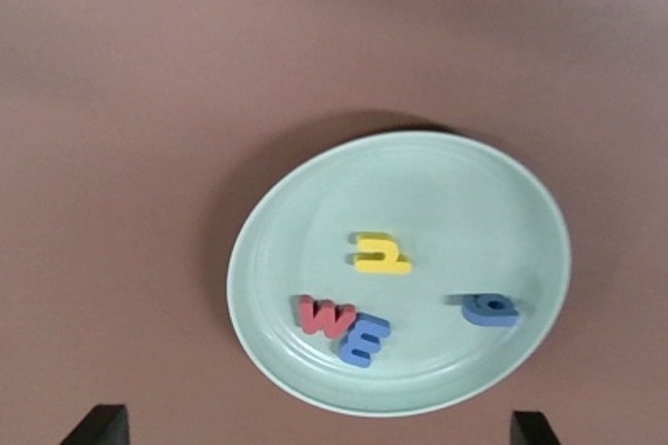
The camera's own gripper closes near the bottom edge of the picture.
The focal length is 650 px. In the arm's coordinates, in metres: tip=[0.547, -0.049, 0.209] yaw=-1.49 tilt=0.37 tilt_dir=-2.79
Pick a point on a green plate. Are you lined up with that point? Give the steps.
Green plate: pixel (477, 224)
Where the gripper would land: (302, 164)
Error right in the picture ≈ 0.102 m
Error up in the picture ≈ -0.055 m
Picture right, in the arm's axes = (cos(yaw), sin(yaw)) = (cos(-1.49), sin(-1.49)) = (0.081, -0.997)
Picture up, in the arm's axes = (-sin(yaw), cos(yaw)) = (0.997, 0.081)
Move = error right * picture right + error up * picture up = 0.102 * (0.081, -0.997) + (-0.055) * (0.997, 0.081) = (-0.047, -0.106) m
New position = tip + move = (0.547, -0.049) + (-0.047, -0.106) = (0.500, -0.155) m
Length of the move = sqrt((-0.047)^2 + (-0.106)^2) = 0.116 m
Lined up (within 0.02 m)? 0.116 >= 0.02, so no
